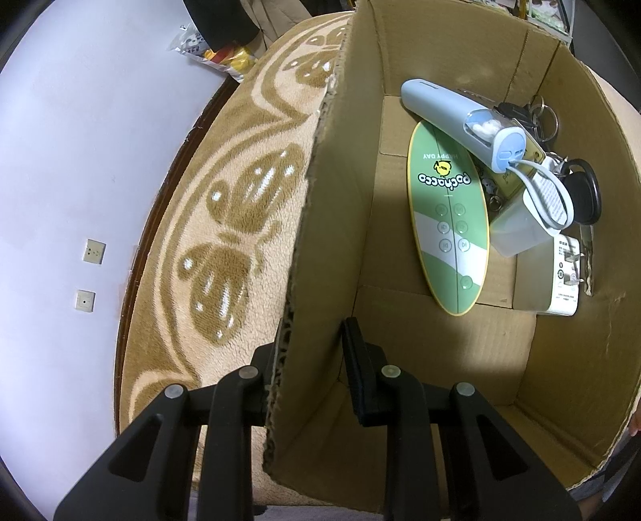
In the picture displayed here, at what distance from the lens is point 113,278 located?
0.780 metres

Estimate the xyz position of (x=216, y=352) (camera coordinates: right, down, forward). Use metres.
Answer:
(-0.092, 0.083, 0.203)

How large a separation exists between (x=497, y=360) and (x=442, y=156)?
0.148 meters

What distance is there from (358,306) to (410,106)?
0.161 meters

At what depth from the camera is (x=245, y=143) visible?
0.247m

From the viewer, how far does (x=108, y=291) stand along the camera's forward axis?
76.5cm

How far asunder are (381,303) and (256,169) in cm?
17.5

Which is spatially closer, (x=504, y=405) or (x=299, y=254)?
(x=299, y=254)

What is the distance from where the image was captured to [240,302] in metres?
0.203

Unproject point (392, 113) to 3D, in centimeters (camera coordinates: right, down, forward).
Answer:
(6.3, -12.5, 17.5)

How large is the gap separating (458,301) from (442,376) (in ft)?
0.167

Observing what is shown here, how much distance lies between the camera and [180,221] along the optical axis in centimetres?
25.9

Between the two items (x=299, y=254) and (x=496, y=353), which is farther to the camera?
(x=496, y=353)

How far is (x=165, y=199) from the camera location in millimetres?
903

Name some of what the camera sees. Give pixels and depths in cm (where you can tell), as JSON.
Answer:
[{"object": "white wall", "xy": [80, 140]}, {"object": "green oval remote", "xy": [448, 216], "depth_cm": 14.5}, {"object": "white charger", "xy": [565, 280]}, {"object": "black car key", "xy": [580, 192]}, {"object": "open cardboard box", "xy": [332, 200], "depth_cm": 8.2}, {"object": "pale blue case", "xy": [457, 112], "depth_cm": 10.9}]

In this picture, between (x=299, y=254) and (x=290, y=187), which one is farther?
(x=290, y=187)

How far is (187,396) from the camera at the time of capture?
64 mm

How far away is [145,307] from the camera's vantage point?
256mm
